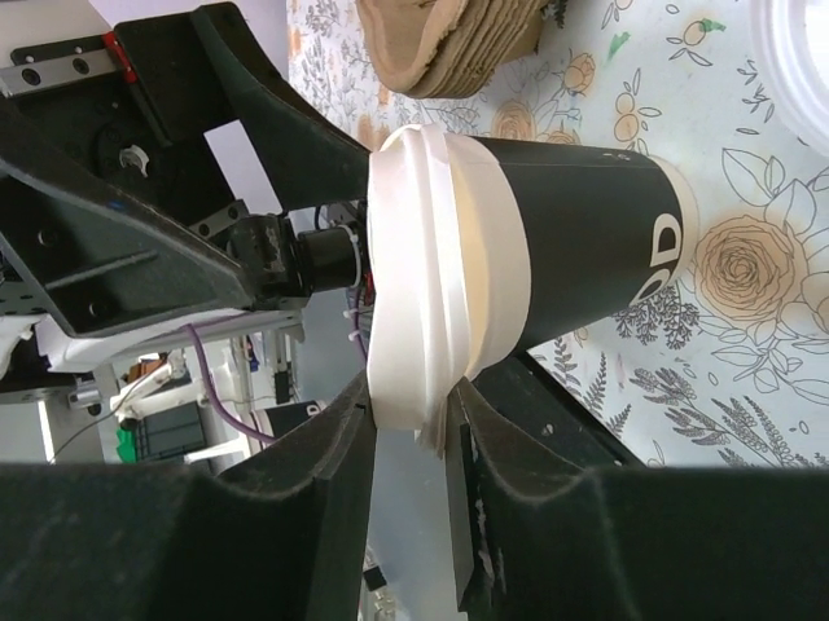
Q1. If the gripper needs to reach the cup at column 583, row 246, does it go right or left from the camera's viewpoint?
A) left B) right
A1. B) right

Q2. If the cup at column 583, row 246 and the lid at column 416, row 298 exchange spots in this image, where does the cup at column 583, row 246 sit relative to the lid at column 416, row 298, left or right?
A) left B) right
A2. A) left

